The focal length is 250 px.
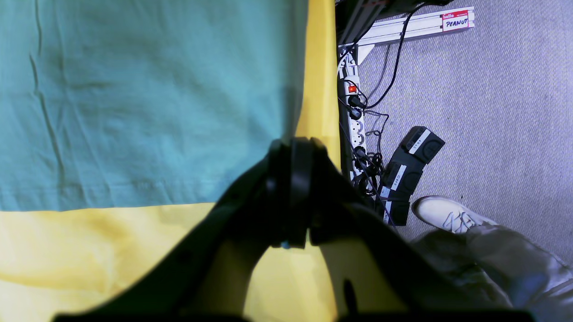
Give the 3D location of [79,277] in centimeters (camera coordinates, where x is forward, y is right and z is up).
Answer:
(21.0, -17.6, -9.9)

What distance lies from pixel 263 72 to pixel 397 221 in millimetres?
914

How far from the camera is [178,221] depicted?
0.642 feet

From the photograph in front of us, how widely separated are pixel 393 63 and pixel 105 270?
3.042 feet

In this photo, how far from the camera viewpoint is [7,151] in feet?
0.633

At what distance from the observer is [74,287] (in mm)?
212

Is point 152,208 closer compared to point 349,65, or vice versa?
point 152,208

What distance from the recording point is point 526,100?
84.0 centimetres

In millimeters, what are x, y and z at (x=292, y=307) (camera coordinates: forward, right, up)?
(205, 5, -123)

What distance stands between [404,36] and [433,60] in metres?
0.151

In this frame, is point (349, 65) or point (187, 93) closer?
point (187, 93)

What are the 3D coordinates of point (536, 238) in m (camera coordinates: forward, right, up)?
(0.956, 1.020, -0.315)

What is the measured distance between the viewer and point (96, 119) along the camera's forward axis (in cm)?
18.1

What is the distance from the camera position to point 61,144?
188 mm

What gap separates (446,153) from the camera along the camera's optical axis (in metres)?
0.905

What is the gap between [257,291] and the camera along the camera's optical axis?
207 millimetres

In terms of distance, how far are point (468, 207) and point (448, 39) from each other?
2.074 feet

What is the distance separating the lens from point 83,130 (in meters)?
0.184

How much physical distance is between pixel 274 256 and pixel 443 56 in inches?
37.06

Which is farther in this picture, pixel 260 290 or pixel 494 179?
pixel 494 179

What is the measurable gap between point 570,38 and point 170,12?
4.055 ft

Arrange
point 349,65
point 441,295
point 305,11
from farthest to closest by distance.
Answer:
point 349,65 > point 305,11 > point 441,295

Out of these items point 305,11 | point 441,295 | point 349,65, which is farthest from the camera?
point 349,65
